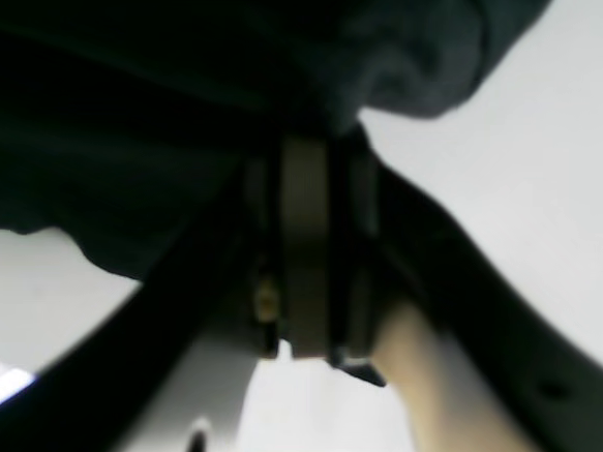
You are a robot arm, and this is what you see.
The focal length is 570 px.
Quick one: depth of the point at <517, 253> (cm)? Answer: About 17.9 centimetres from the camera.
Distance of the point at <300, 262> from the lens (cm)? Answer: The point at <300, 262> sits about 9.7 centimetres away.
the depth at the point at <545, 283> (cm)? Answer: Looks like 17.9 centimetres.
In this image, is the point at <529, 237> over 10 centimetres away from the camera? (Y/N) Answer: Y
